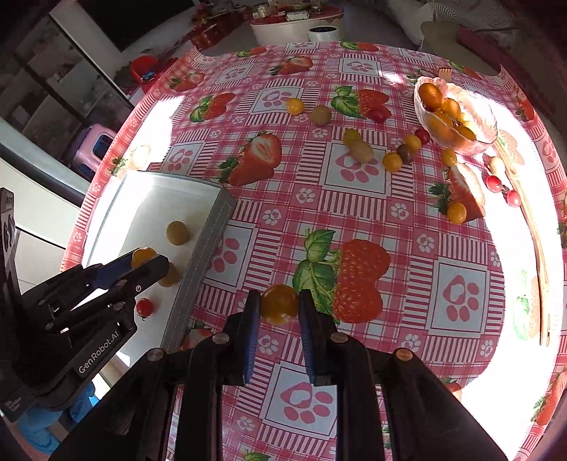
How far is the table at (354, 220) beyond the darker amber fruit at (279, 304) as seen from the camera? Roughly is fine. 85 mm
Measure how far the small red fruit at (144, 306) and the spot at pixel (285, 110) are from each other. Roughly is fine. 310 mm
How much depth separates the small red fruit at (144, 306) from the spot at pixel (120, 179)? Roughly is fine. 105 mm
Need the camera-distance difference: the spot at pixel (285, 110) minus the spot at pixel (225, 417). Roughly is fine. 101 mm
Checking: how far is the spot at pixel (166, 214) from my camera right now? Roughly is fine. 257 mm
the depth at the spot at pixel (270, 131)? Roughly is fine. 258 mm
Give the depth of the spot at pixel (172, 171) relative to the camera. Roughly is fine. 287 mm
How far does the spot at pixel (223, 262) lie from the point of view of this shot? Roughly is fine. 218 mm
